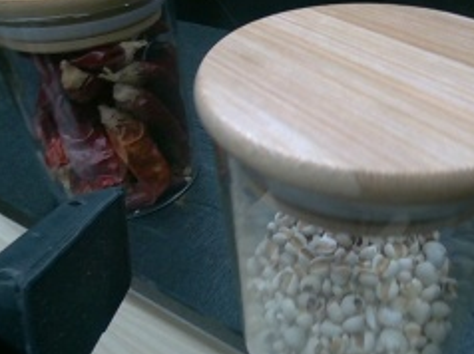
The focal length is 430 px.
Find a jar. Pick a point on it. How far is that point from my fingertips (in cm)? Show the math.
Where the fingertips would meet: pixel (307, 211), depth ≈ 11.2 cm
Jar: pixel (385, 110), depth ≈ 6.9 cm
Forward = object depth - fingertip depth = 6.9 - 11.2 = -4.3 cm
Right of the fingertips ≈ 0.9 cm
Down from the fingertips ≈ -1.9 cm
Distance = sqrt(forward^2 + right^2 + down^2) = sqrt((-4.3)^2 + 0.9^2 + (-1.9)^2) = 4.8 cm
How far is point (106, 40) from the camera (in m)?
0.132
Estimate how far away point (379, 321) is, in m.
0.094
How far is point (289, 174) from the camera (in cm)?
6.2
